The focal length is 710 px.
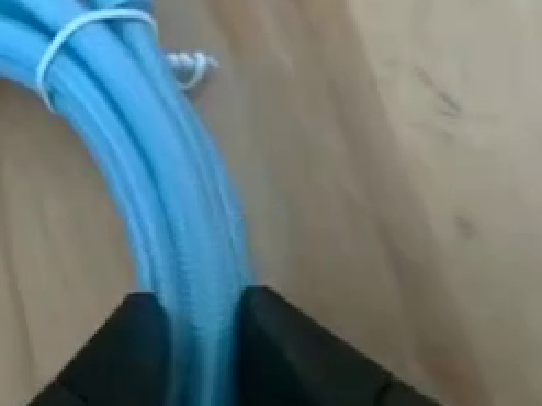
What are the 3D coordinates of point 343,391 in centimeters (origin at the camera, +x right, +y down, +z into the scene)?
(0.7, 1.9, 7.4)

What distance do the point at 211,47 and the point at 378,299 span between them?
48 mm

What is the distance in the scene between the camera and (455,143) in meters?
0.110

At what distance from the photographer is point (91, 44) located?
0.343ft

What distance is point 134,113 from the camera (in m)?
0.103

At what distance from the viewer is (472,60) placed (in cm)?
11.0

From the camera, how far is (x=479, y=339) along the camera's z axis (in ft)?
0.353

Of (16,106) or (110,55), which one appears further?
(16,106)

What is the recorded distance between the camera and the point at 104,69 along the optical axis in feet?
0.341

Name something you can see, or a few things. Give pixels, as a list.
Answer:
- white tie [91,29]

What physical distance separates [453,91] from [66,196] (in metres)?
0.067

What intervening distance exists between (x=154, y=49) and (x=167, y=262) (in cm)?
3.3

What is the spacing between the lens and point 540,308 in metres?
0.106

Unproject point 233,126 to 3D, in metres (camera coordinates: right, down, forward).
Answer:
(-0.007, -0.013, 0.117)

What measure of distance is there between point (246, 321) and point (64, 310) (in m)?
0.046

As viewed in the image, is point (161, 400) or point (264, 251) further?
point (264, 251)

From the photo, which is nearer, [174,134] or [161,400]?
[161,400]

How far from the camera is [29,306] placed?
0.127 meters
